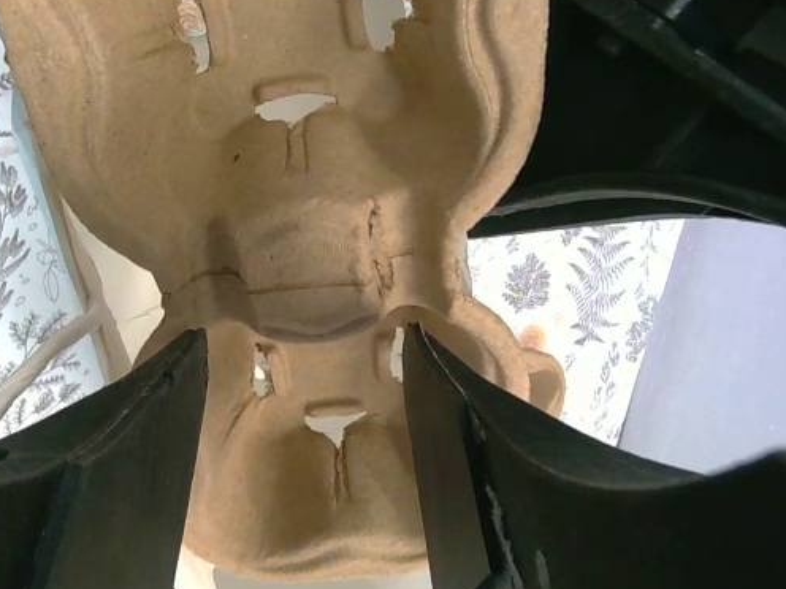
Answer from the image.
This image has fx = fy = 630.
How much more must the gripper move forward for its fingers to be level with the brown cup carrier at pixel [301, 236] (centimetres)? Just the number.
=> 1.3
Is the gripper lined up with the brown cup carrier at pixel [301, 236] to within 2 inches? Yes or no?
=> Yes
